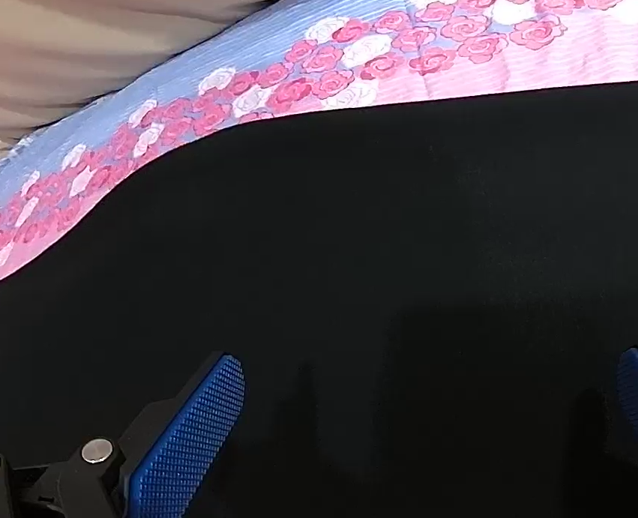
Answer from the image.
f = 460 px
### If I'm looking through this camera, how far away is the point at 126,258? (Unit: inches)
9.6 inches.

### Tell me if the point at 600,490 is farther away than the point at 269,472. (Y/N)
N.

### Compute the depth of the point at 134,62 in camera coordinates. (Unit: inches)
17.6 inches.

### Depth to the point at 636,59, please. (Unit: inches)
7.3 inches.

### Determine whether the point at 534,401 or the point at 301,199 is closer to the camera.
The point at 534,401.

